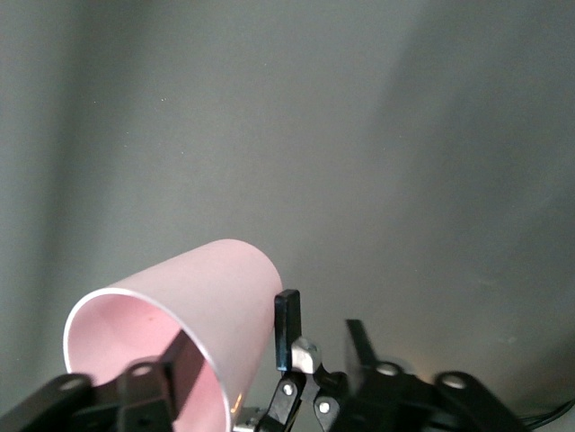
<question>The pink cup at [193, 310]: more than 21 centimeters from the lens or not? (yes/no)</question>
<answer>no</answer>
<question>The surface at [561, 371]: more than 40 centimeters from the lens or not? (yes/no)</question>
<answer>yes</answer>
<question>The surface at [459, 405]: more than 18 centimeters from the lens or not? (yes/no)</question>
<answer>no</answer>
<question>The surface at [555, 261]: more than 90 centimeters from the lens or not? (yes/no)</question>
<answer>no</answer>
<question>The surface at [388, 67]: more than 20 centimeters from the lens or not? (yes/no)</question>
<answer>yes</answer>
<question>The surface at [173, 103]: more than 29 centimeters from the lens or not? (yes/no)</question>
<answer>yes</answer>
